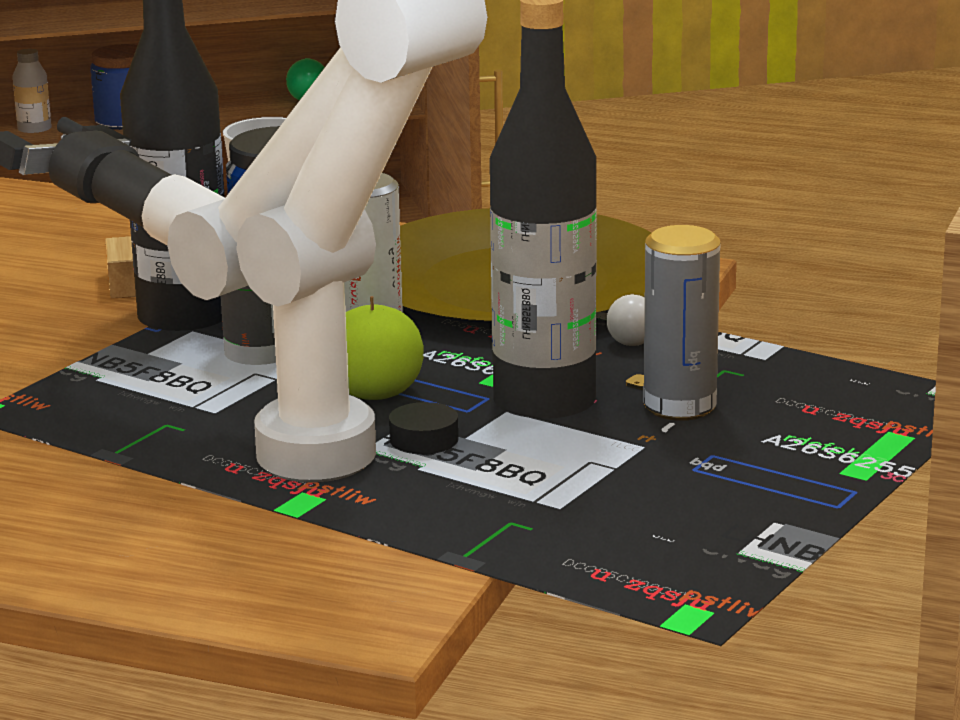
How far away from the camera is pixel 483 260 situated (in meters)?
2.02

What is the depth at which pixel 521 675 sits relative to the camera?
106.24 inches

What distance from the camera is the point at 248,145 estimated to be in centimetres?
186.4

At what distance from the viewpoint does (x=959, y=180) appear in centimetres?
425.1

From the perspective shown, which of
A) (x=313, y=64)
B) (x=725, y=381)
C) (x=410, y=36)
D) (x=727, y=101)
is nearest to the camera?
(x=410, y=36)

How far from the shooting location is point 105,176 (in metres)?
1.72

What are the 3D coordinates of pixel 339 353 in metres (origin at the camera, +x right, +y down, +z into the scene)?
(-0.096, -0.004, 1.630)

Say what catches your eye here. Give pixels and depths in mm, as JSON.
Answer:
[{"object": "cap", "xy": [423, 428], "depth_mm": 1675}, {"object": "can", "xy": [681, 322], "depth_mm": 1690}]

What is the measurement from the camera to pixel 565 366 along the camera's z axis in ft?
5.64

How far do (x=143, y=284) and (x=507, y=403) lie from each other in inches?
13.35

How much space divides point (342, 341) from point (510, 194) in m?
0.16

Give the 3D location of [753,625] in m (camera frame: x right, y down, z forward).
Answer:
(0.320, 0.311, 2.794)

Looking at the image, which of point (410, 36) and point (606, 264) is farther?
point (606, 264)

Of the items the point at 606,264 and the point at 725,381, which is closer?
the point at 725,381

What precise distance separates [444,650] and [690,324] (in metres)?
0.36

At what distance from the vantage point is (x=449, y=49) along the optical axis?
57.78 inches

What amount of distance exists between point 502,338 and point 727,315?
1993 millimetres

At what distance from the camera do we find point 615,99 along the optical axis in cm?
473.9
